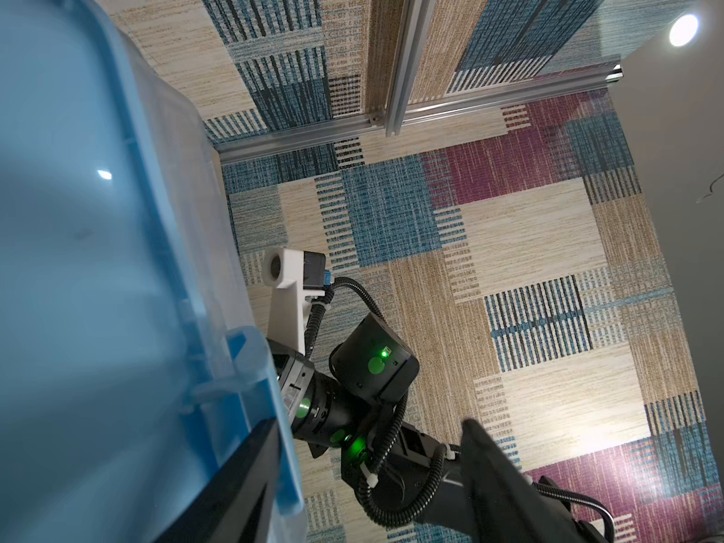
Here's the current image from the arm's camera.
Along the camera's viewing axis, the spot at x=607, y=330 is 0.678 meters out.
Along the camera's viewing axis, the spot at x=307, y=348 is 0.261 meters out.
Along the camera's viewing axis, the spot at x=248, y=162 is 0.695 meters out.
Along the camera's viewing axis, the spot at x=335, y=391 is 0.287 meters out.
Along the camera's viewing axis, the spot at x=636, y=495 is 0.665 meters out.
Along the camera's viewing axis, the spot at x=602, y=441 is 0.668 meters out.
The real-world distance between the spot at x=636, y=495 and the spot at x=607, y=330 is approximately 0.337 meters.
Along the camera's viewing axis, the spot at x=412, y=26 is 0.401 meters out.
